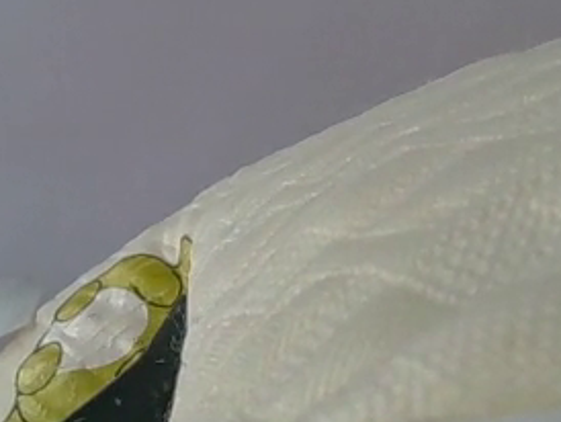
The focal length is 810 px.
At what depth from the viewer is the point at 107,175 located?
884mm

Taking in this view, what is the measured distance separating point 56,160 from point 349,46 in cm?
35.7

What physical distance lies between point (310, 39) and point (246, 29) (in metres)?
0.08

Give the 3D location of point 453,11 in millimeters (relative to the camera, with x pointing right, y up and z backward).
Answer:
(208, 239, -953)

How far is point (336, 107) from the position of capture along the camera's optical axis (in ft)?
3.09

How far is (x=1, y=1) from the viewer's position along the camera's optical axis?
31.76 inches

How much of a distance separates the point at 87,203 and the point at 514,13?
0.56 meters

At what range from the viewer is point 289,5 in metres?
0.89

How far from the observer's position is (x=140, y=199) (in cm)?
90.2

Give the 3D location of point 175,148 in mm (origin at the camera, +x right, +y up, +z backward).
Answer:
(-118, 71, -898)

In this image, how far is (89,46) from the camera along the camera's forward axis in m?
0.84

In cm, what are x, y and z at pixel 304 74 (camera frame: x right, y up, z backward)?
(2.8, 15.8, -92.0)

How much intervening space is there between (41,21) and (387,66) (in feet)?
1.30

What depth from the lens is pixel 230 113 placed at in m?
0.91

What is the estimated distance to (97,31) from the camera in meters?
0.84

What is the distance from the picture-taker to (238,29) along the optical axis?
88.5 cm

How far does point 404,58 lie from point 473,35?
0.308 feet
